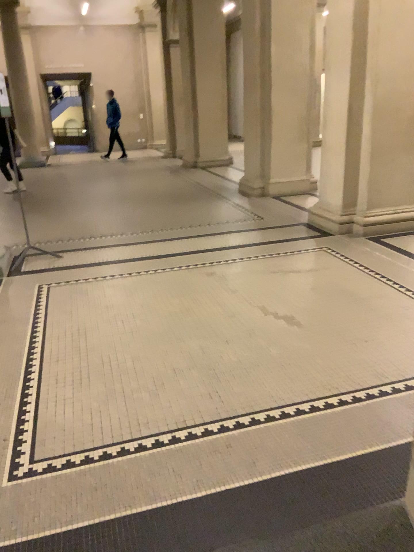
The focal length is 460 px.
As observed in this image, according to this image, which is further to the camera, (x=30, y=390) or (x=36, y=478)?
(x=30, y=390)

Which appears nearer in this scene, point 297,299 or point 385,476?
point 385,476

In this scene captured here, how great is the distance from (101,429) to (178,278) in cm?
203

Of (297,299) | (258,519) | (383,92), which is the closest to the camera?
(258,519)

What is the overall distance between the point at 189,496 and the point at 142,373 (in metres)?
0.94

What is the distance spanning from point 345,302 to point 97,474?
225cm

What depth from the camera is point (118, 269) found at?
438 cm

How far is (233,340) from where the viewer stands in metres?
2.99

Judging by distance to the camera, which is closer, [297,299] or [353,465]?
[353,465]

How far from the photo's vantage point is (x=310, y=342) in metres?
2.93

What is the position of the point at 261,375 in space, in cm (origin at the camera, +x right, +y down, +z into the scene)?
(31, 59, 261)

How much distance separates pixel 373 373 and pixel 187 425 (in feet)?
3.57

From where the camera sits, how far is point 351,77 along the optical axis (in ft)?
15.8

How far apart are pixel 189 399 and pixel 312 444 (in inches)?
26.4

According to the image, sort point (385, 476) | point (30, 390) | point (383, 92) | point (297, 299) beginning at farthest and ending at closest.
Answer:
1. point (383, 92)
2. point (297, 299)
3. point (30, 390)
4. point (385, 476)

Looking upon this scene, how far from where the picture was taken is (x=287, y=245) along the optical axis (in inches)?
192

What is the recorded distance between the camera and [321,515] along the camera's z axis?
170 cm

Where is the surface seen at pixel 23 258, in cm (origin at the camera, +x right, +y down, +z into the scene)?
(-186, -11, 469)

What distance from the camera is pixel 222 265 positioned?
4391mm

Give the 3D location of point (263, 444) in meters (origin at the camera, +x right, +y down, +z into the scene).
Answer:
(0.26, 0.79, 2.08)

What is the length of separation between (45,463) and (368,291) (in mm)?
2670

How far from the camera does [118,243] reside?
4996 mm

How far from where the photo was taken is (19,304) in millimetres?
3691
